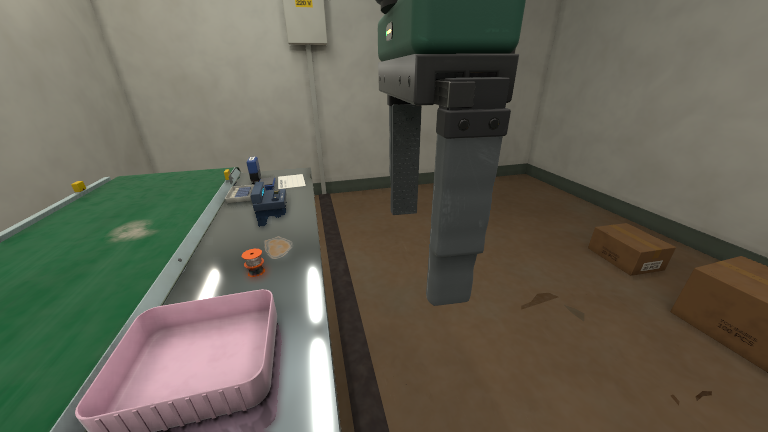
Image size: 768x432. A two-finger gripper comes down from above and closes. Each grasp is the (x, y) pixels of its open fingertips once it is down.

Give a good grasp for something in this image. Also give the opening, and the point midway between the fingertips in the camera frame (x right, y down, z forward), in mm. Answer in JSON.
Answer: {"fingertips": [[238, 265], [268, 257]], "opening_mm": 54, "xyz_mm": [-250, 87, 561]}

